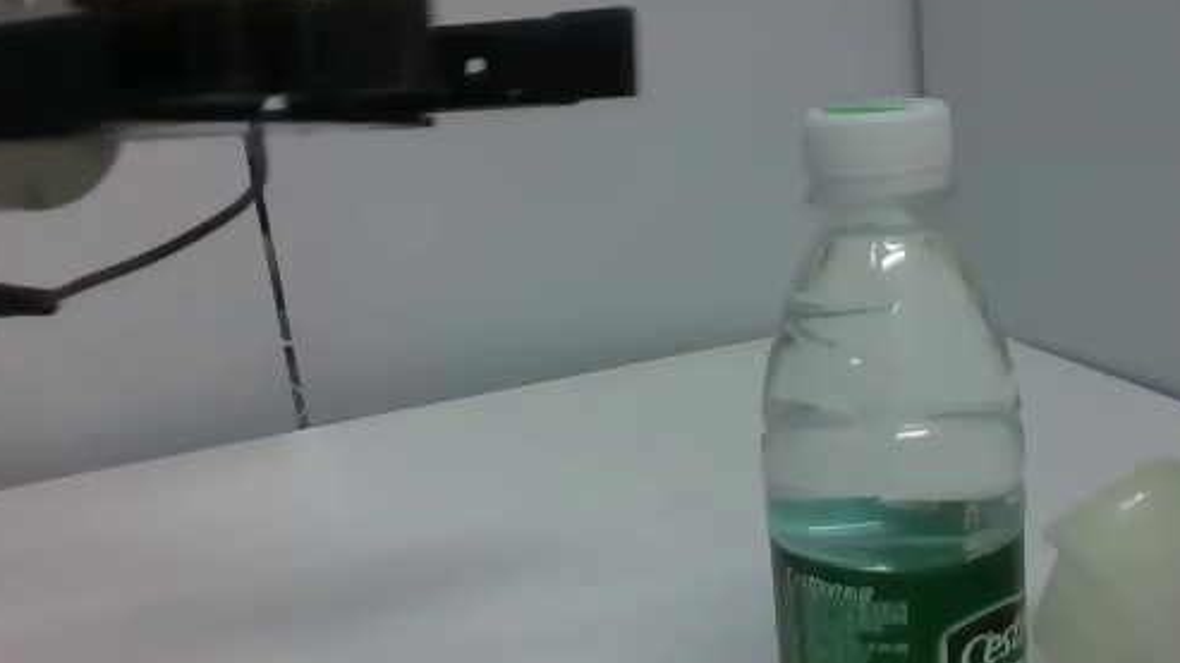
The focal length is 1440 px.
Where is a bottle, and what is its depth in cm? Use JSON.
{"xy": [891, 443], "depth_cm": 30.8}
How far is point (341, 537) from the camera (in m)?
0.575
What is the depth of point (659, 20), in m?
0.737
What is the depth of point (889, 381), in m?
0.307
